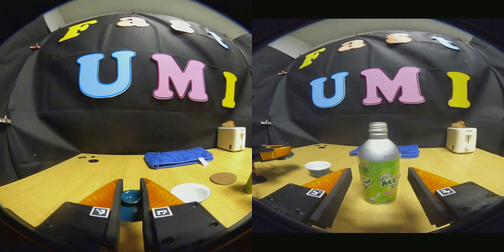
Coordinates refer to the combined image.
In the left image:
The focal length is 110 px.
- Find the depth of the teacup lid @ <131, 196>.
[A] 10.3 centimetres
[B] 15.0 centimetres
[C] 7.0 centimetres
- A
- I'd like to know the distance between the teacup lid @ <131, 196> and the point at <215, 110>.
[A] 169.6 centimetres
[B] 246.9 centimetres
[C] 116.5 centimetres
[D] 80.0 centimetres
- D
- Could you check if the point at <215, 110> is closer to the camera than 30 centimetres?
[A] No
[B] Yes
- A
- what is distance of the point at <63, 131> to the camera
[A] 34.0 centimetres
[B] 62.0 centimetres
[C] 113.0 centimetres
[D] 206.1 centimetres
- B
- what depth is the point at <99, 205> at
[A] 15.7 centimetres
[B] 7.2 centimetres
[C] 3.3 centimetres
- B
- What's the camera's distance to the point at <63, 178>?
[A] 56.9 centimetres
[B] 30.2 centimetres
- B
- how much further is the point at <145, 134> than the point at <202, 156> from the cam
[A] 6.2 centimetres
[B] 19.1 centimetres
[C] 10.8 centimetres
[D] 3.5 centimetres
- B
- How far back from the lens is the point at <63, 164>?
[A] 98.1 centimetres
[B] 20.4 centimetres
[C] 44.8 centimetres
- C
